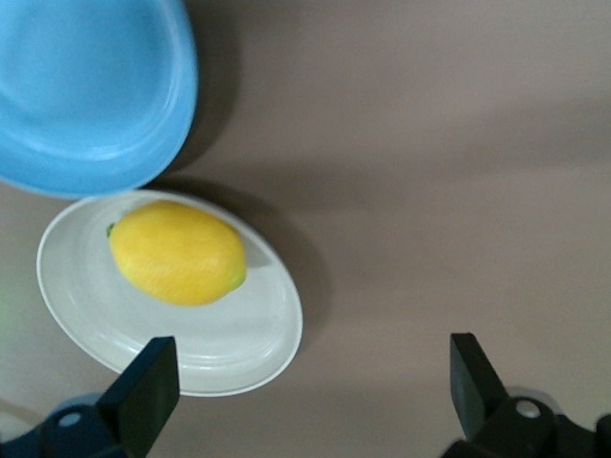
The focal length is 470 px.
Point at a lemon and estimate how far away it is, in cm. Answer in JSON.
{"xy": [176, 253], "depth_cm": 28.3}
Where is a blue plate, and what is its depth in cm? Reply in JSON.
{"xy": [68, 61], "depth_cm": 26.9}
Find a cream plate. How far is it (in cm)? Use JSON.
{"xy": [247, 343], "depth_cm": 38.4}
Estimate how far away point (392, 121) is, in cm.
26.8
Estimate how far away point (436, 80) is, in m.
0.251
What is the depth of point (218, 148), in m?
0.294
